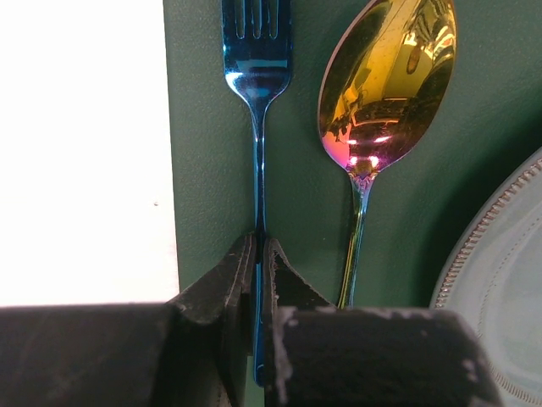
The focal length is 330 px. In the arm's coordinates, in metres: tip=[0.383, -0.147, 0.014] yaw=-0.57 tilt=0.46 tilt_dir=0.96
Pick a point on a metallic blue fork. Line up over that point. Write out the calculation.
Metallic blue fork: at (257, 54)
Spot straight below the gripper: (264, 242)
Error right in the picture ≈ -0.002 m
Error up in the picture ≈ 0.077 m
Picture right, in the arm's axes = (cos(yaw), sin(yaw)) = (cos(-0.57), sin(-0.57)) = (0.842, -0.540)
Picture up, in the arm's axes = (-sin(yaw), cos(yaw)) = (0.540, 0.842)
Move = error right * picture right + error up * picture up = -0.002 * (0.842, -0.540) + 0.077 * (0.540, 0.842) = (0.040, 0.066) m
Target = tip + move = (0.383, -0.147) + (0.040, 0.066) = (0.423, -0.081) m
Distance to move = sqrt(0.040^2 + 0.066^2) = 0.077 m
Lined up already (within 0.02 m)? 0.077 >= 0.02, so no
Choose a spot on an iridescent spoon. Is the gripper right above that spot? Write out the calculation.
Iridescent spoon: at (388, 72)
Spot straight below the gripper: (264, 242)
Error right in the picture ≈ 0.038 m
Error up in the picture ≈ 0.073 m
Picture right, in the arm's axes = (cos(yaw), sin(yaw)) = (cos(-0.57), sin(-0.57)) = (0.842, -0.540)
Picture up, in the arm's axes = (-sin(yaw), cos(yaw)) = (0.540, 0.842)
Move = error right * picture right + error up * picture up = 0.038 * (0.842, -0.540) + 0.073 * (0.540, 0.842) = (0.071, 0.041) m
Target = tip + move = (0.383, -0.147) + (0.071, 0.041) = (0.454, -0.106) m
Distance to move = sqrt(0.071^2 + 0.041^2) = 0.082 m
Lined up (within 0.02 m)? 0.082 >= 0.02, so no
